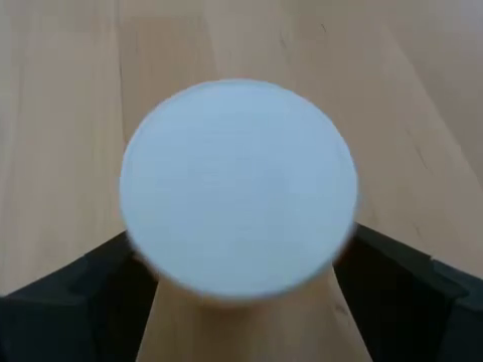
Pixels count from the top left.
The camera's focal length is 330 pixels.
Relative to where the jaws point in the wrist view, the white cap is 3 centimeters up.
